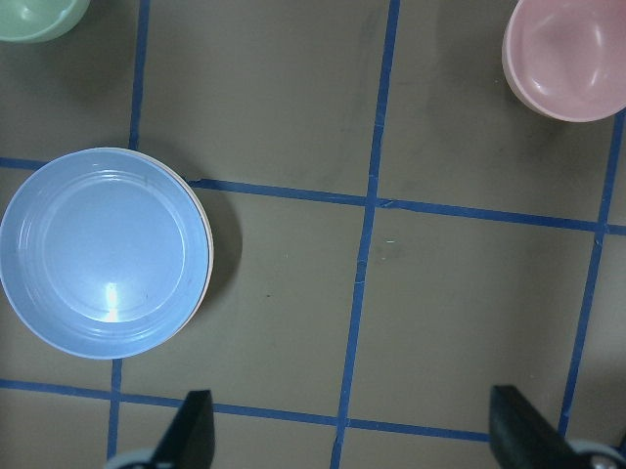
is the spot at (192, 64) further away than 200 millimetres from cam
Yep
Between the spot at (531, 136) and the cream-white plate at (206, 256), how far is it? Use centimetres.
Approximately 34.9 centimetres
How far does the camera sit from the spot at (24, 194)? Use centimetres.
Approximately 43.8 centimetres
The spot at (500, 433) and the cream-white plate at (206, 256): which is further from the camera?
The cream-white plate at (206, 256)
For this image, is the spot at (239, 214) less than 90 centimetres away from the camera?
Yep
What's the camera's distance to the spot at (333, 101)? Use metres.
Approximately 0.457 metres
